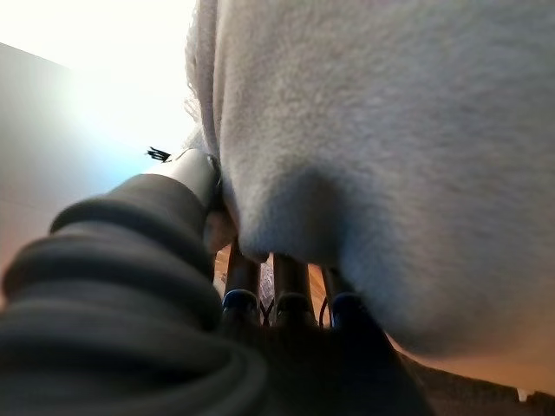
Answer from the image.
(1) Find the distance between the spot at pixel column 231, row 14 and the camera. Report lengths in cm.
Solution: 8.1 cm
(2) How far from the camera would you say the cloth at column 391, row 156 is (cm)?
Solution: 6.1 cm
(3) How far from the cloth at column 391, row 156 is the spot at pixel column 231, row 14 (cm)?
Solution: 6.2 cm
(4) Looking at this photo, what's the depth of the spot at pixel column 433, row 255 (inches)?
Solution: 2.4 in
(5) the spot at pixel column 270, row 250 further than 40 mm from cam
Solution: yes
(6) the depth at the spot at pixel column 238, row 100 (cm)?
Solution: 8.8 cm
